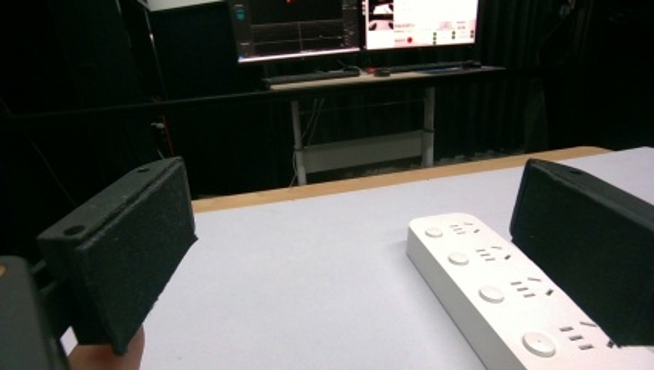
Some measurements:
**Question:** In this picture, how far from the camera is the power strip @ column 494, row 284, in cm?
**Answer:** 23.2 centimetres.

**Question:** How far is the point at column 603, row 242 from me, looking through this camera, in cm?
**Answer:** 7.2 centimetres.

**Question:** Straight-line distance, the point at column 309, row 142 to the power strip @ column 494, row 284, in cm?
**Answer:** 212.0 centimetres.

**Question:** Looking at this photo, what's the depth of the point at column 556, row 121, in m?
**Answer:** 1.428 metres.

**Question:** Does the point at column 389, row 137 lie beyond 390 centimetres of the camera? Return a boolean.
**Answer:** False

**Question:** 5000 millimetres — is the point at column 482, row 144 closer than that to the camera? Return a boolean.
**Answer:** True

